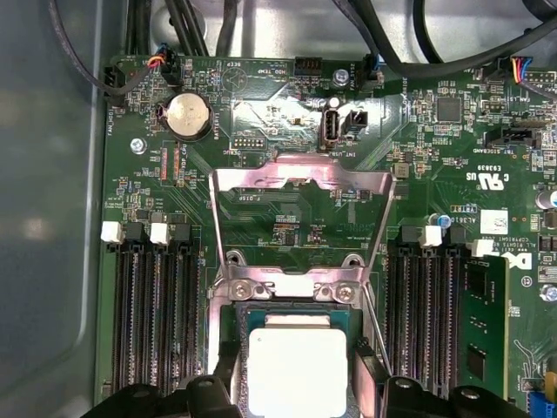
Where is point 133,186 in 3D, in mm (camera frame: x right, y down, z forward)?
(-67, -12, 162)

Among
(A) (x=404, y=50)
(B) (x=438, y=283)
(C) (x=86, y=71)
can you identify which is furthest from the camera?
(A) (x=404, y=50)

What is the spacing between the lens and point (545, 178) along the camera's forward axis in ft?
0.533

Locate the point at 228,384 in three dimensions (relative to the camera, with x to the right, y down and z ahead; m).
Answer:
(-0.016, 0.056, 0.111)

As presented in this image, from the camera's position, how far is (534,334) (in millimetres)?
160

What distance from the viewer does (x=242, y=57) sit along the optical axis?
164mm

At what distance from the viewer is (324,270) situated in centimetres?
15.6

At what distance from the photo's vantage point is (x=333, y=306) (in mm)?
155

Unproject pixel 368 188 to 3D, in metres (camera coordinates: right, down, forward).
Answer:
(0.043, -0.011, 0.161)

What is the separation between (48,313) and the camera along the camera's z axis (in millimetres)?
129

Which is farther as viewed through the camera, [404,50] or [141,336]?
[404,50]

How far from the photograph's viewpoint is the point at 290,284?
154 mm

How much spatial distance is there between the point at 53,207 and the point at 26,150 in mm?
24

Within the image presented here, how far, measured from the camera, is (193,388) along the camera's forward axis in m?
0.100

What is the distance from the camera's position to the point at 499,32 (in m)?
0.178

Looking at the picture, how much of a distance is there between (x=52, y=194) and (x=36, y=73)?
0.043 metres

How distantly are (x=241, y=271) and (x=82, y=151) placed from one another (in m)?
0.087

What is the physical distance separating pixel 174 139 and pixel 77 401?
124 millimetres

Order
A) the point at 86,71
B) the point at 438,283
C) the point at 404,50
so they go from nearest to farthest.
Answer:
the point at 86,71
the point at 438,283
the point at 404,50

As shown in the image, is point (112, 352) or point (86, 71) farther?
point (112, 352)

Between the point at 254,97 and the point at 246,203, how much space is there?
0.050 m

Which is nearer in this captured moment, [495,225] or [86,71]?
[86,71]

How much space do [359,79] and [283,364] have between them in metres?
0.134
